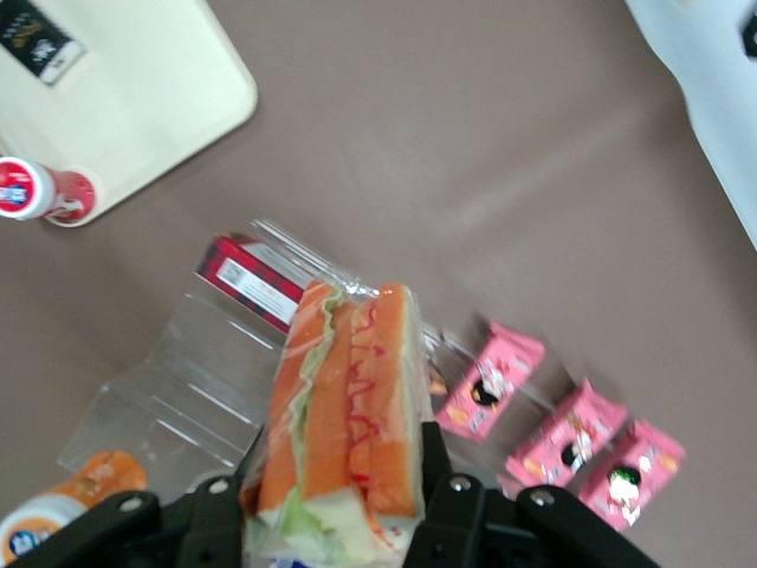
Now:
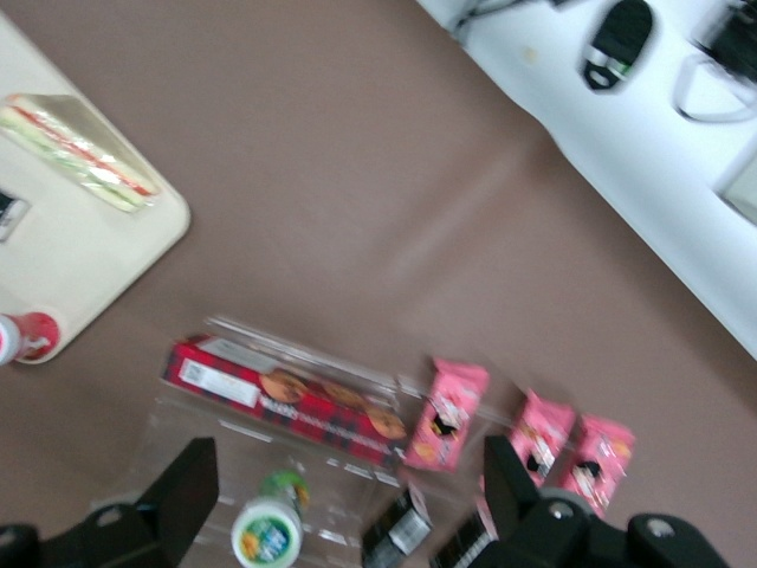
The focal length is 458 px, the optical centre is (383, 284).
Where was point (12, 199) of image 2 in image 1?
[68, 39]
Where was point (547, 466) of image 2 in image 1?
[581, 462]
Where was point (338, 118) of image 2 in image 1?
[445, 26]
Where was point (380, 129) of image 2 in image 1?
[489, 49]
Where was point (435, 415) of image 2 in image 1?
[478, 380]
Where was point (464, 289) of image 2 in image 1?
[537, 252]
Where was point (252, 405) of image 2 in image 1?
[287, 321]
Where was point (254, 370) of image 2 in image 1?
[297, 285]
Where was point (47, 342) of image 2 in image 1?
[81, 206]
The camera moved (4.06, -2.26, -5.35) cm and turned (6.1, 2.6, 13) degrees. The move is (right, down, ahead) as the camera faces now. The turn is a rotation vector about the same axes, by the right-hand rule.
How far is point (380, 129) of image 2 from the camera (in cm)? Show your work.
Match in image 1: (489, 49)
Lens distortion: small
Corrected for the turn = (489, 49) rotated by (-6.1, -2.6, -13) degrees = (416, 94)
Disparity in x = 416 - 380 = 36 px
Pixels from centre = 416 - 383 = 33 px
Depth = (focal length * move right - pixels from centre * move ahead) / disparity = (458 * 4.06 - 33 * (-5.35)) / 36 = (1859.48 - (-176.55)) / 36 = 2036.03 / 36 = 56.6 cm
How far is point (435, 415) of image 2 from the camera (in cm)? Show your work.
Match in image 1: (478, 380)
Lens distortion: small
Corrected for the turn = (478, 380) rotated by (-6.1, -2.6, -13) degrees = (484, 408)
Disparity in x = 484 - 435 = 49 px
Pixels from centre = 484 - 383 = 101 px
Depth = (focal length * move right - pixels from centre * move ahead) / disparity = (458 * 4.06 - 101 * (-5.35)) / 49 = (1859.48 - (-540.35)) / 49 = 2399.83 / 49 = 49.0 cm
